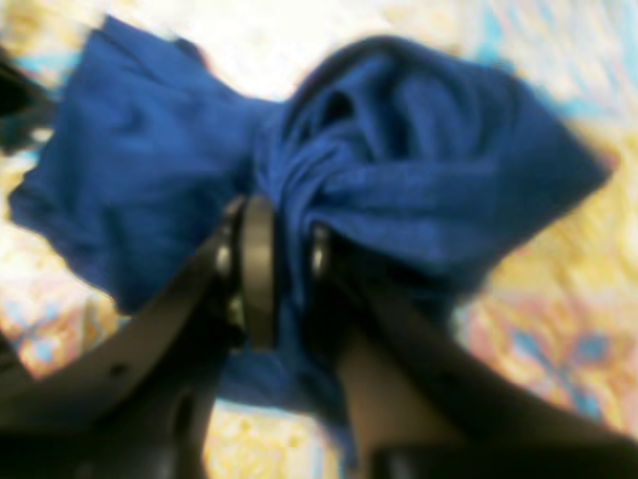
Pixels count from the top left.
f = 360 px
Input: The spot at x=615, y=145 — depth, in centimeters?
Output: 21.6
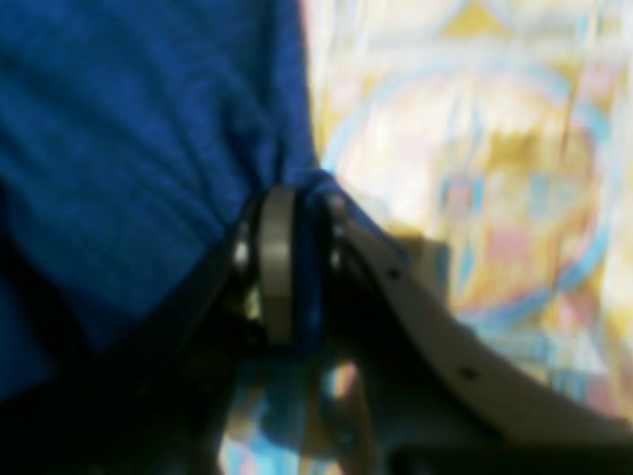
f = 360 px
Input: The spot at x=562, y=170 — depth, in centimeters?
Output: 10.2
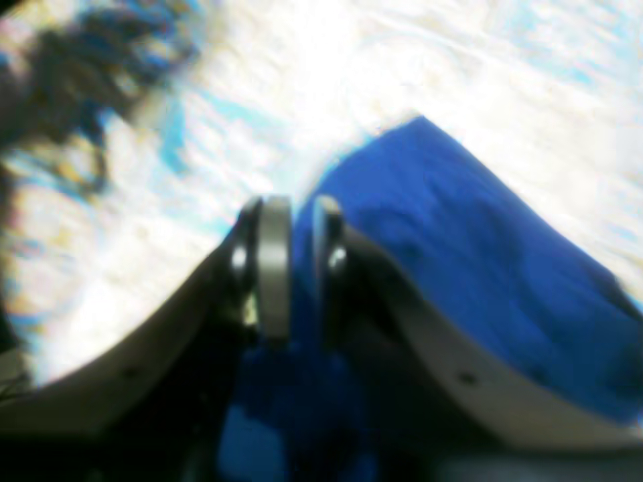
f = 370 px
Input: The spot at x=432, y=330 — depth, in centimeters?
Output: 6.8
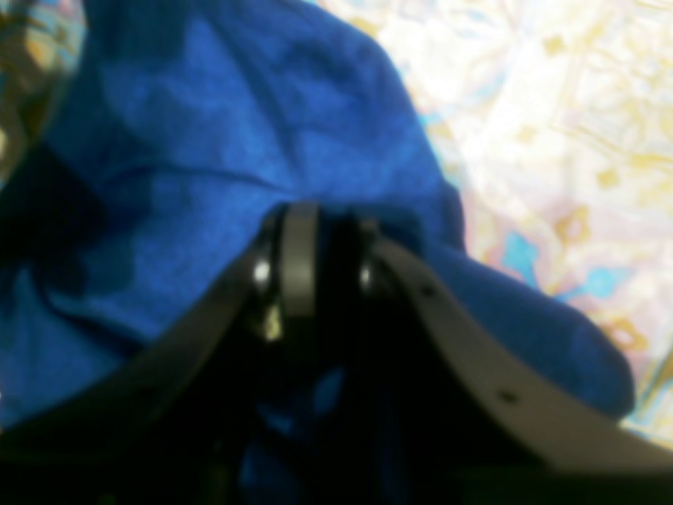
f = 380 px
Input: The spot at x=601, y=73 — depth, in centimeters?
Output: 14.1
